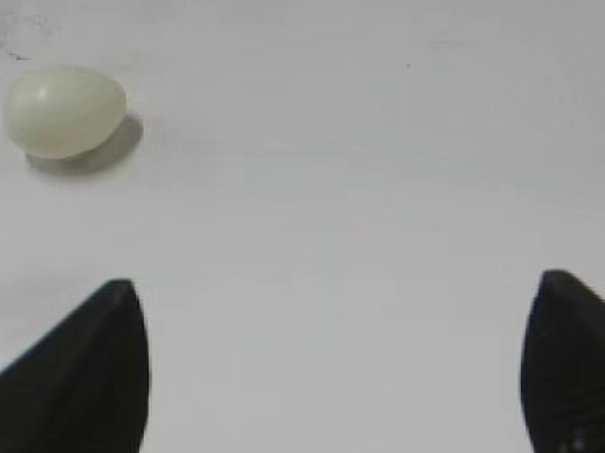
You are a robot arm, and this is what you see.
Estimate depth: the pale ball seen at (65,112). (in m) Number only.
0.386
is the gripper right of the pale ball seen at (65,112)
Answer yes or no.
yes
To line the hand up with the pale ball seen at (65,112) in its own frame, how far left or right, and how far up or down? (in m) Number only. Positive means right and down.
[-0.129, 0.058]
